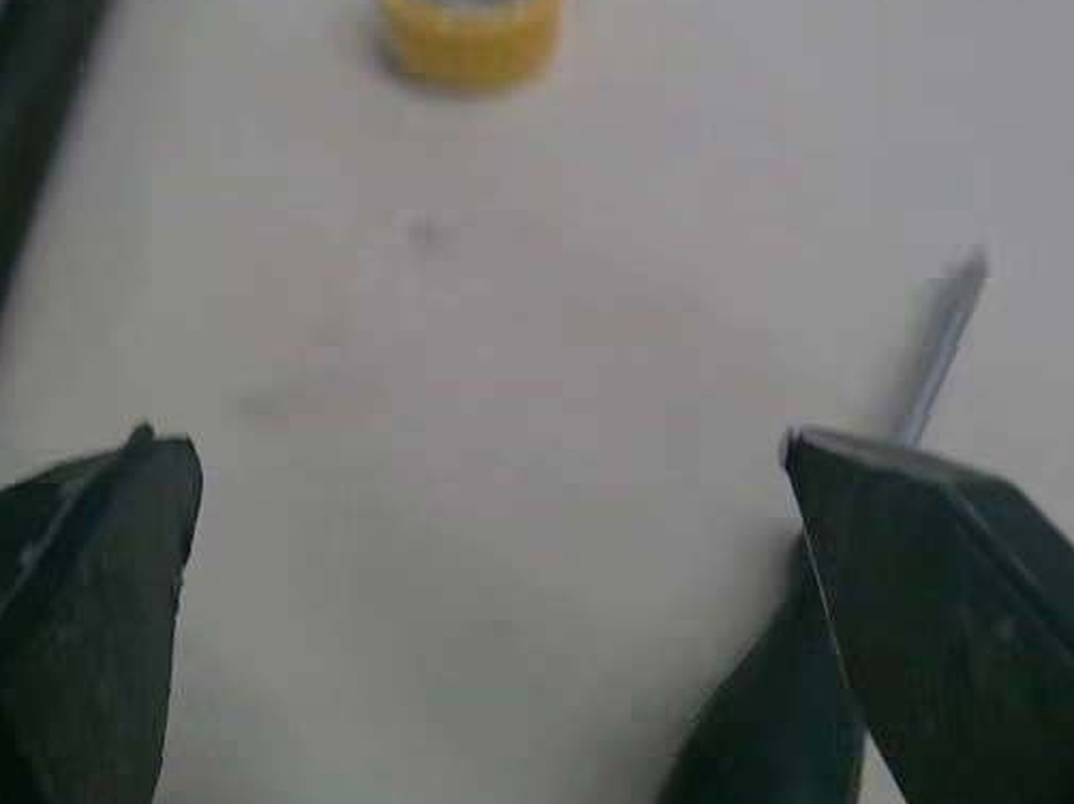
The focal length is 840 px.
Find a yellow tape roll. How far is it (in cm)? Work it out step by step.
Pixel: (471, 1)
Edges: (386, 12), (559, 12)
Span in pixels = 559 − 386 = 173 px
Physical span ≈ 4.7 cm
Depth = focal length × physical span / span in pixels = 840 × 4.7 / 173 = 22.8 cm
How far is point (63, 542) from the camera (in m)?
0.065
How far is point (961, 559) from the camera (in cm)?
6.6
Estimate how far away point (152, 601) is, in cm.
8.1
